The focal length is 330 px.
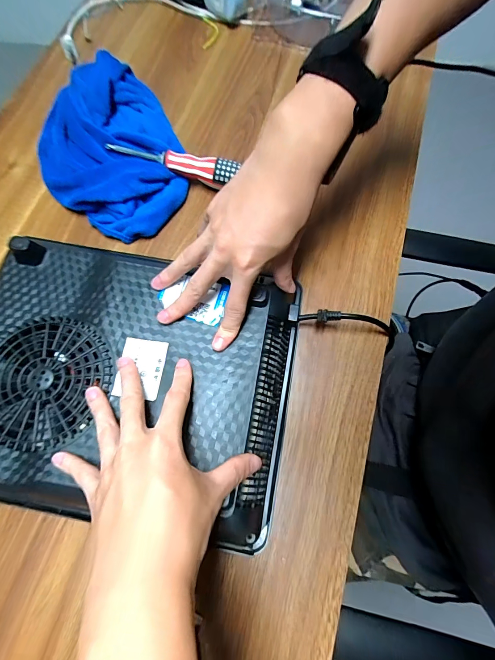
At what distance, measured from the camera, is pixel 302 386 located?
0.35 metres

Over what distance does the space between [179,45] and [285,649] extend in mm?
817

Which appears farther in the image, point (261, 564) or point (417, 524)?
point (417, 524)

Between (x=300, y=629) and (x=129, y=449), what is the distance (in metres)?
0.22

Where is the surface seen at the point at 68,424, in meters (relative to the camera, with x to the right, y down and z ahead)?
(-0.159, 0.084, 0.294)

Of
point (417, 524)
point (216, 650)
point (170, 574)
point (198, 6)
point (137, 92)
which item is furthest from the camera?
point (198, 6)

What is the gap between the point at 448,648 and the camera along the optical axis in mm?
352

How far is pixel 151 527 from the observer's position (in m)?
0.19

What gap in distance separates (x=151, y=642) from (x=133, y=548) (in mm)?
42

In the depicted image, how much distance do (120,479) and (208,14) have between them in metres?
0.74

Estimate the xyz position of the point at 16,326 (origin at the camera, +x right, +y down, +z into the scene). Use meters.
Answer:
(-0.229, -0.004, 0.330)

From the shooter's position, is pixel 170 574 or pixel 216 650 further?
pixel 216 650

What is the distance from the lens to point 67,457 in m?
0.27

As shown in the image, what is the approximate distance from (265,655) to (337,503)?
13.4cm

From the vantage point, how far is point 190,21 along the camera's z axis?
0.58 m

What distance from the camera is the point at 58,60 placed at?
53.2 centimetres

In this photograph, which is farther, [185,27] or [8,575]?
[185,27]

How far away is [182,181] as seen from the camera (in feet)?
1.42

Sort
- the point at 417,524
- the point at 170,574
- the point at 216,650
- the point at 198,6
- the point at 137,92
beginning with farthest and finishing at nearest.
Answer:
the point at 198,6
the point at 137,92
the point at 417,524
the point at 216,650
the point at 170,574

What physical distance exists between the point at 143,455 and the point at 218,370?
10.6 cm

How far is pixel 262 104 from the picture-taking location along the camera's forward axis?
504mm

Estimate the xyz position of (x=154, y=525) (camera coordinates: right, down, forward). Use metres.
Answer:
(-0.053, 0.112, 0.191)

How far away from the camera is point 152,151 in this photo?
0.42 m
